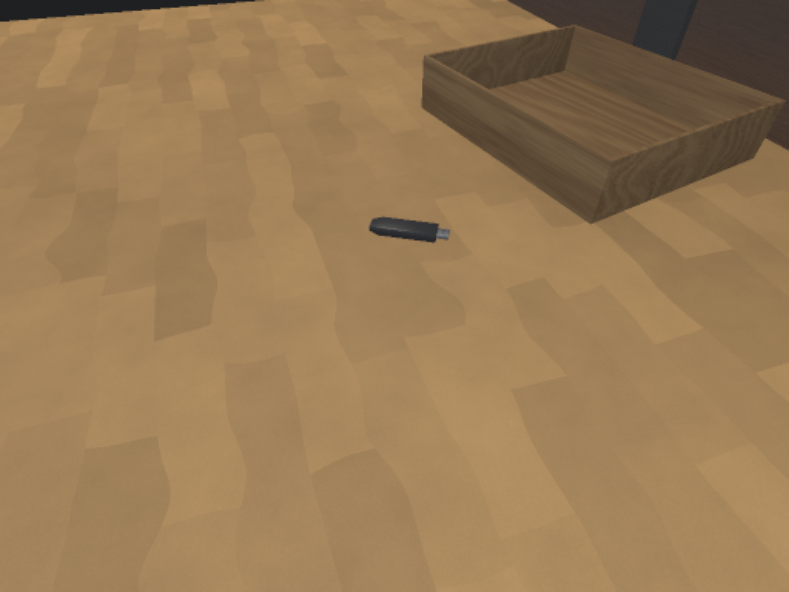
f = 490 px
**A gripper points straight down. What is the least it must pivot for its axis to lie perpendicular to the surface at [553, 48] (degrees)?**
90

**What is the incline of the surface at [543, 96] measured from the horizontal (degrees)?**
0

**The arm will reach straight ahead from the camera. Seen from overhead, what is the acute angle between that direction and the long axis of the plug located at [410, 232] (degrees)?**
78

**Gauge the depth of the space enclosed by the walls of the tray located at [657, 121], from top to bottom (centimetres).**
3.9

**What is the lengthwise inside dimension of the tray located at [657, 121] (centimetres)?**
18.7

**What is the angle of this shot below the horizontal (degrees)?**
44

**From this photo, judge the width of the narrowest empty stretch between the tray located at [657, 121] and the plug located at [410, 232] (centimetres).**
8.0

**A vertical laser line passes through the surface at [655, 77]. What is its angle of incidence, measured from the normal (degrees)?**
90

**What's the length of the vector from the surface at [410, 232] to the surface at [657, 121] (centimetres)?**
25.1

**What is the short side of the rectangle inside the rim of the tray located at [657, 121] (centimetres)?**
15.7

